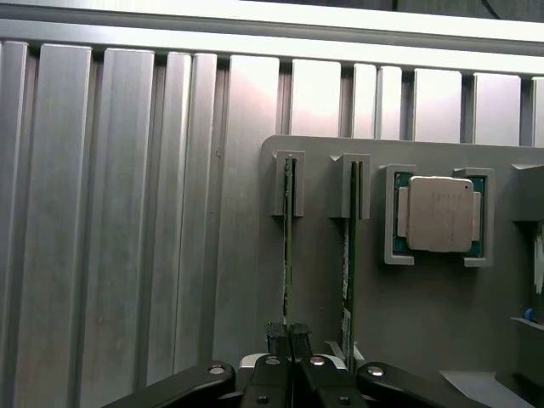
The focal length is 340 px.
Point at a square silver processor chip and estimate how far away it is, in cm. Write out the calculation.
Location: (440, 201)
Edges: (435, 252), (437, 177)
Span in the image = √((437 - 435)² + (252 - 177)²) = 75 px
Physical span ≈ 4.3 cm
Distance from the camera = focal length × physical span / span in the image = 340 × 4.3 / 75 = 19.5 cm
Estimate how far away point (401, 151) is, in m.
0.207
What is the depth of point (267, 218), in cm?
20.5
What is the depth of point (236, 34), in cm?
21.4
